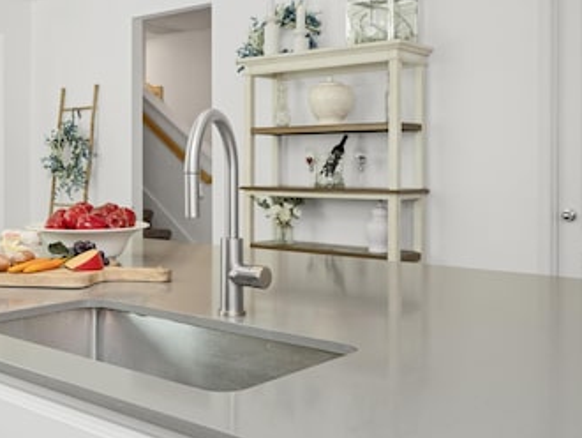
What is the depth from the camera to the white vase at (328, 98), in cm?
418.0
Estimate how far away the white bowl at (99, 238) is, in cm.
202.1
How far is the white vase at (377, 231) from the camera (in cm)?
401.6
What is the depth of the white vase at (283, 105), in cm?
453.5
